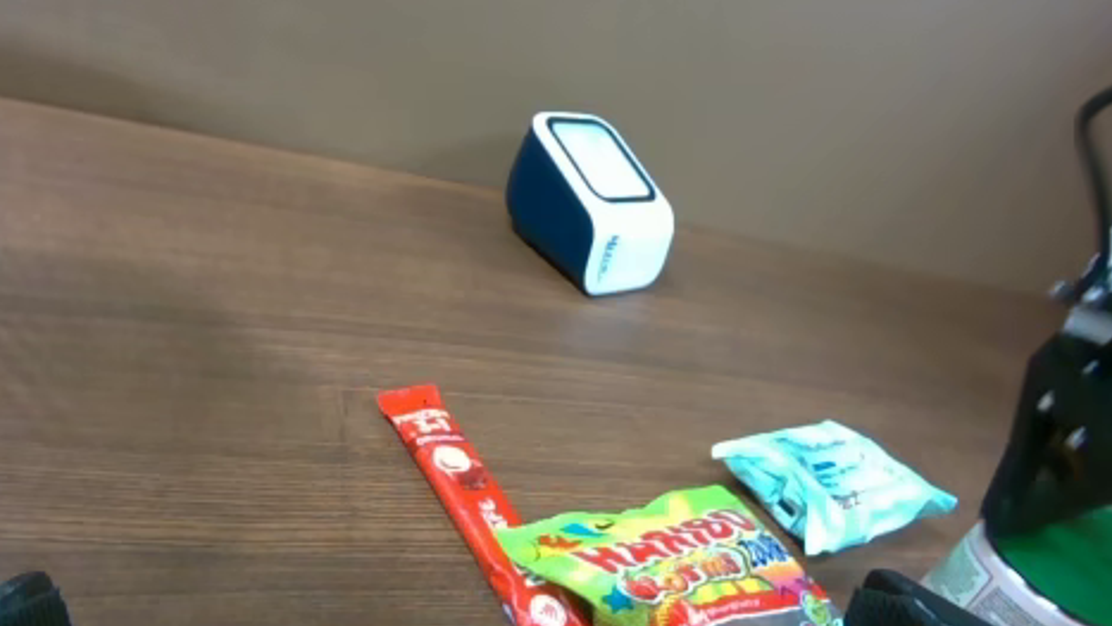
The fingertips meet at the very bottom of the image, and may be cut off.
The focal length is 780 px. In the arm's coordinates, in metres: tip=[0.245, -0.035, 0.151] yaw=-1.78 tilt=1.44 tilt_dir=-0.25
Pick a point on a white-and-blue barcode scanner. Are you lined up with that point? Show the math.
White-and-blue barcode scanner: pixel (589, 208)
Where the gripper would land if lowered straight down: below the picture
Offset right in the picture ≈ 0.118 m
Offset up in the picture ≈ 0.420 m
Picture right, in the arm's axes = (cos(yaw), sin(yaw)) = (cos(-1.78), sin(-1.78)) = (-0.208, -0.978)
Picture up, in the arm's axes = (-sin(yaw), cos(yaw)) = (0.978, -0.208)
Move = offset right × picture right + offset up × picture up = 0.118 × (-0.208, -0.978) + 0.420 × (0.978, -0.208) = (0.386, -0.203) m
Target = tip + move = (0.245, -0.035) + (0.386, -0.203) = (0.631, -0.238) m
Length of the move = √(0.386² + (-0.203)²) = 0.436 m
Lined up (within 0.02 m)? 0.436 ≥ 0.02, so no
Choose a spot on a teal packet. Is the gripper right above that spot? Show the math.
Teal packet: pixel (832, 484)
Where the gripper would land if lowered straight down: below the picture
Offset right in the picture ≈ 0.238 m
Offset up in the picture ≈ 0.226 m
Picture right, in the arm's axes = (cos(yaw), sin(yaw)) = (cos(-1.78), sin(-1.78)) = (-0.208, -0.978)
Picture up, in the arm's axes = (-sin(yaw), cos(yaw)) = (0.978, -0.208)
Move = offset right × picture right + offset up × picture up = 0.238 × (-0.208, -0.978) + 0.226 × (0.978, -0.208) = (0.172, -0.280) m
Target = tip + move = (0.245, -0.035) + (0.172, -0.280) = (0.417, -0.315) m
Length of the move = √(0.172² + (-0.280)²) = 0.329 m
Lined up (within 0.02 m)? 0.329 ≥ 0.02, so no
